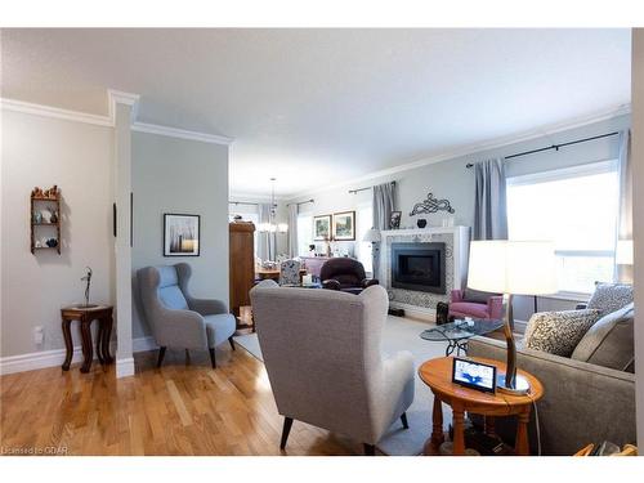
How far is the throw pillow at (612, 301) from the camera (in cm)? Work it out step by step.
Edges: (588, 301), (633, 301)
True size: about 39.2 cm
Size in pixels = 633 - 588 = 45 px
Focal length: about 330 px
Distance from the camera = focal length * true size / size in pixels = 330 * 39.2 / 45 = 287.5 cm
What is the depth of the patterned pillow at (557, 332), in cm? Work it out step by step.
Edges: (529, 319), (599, 319)
True size: about 36.5 cm
Size in pixels = 599 - 529 = 70 px
Distance from the camera = focal length * true size / size in pixels = 330 * 36.5 / 70 = 172.1 cm
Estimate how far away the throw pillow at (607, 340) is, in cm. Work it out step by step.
Edges: (628, 304), (628, 370)
True size: about 30.1 cm
Size in pixels = 370 - 304 = 66 px
Distance from the camera = focal length * true size / size in pixels = 330 * 30.1 / 66 = 150.5 cm
